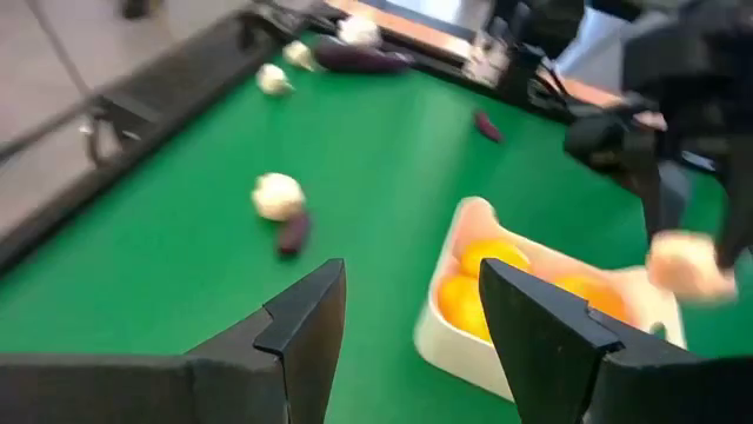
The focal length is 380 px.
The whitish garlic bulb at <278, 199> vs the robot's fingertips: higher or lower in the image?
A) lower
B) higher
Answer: B)
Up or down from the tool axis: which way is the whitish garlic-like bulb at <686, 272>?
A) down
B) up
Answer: A)
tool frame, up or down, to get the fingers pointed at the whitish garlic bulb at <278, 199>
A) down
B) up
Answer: A)
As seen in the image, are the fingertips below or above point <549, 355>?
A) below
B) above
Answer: B)
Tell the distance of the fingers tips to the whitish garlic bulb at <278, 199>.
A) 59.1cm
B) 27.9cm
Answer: B)
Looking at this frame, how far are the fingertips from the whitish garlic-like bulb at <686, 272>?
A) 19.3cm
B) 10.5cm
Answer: A)
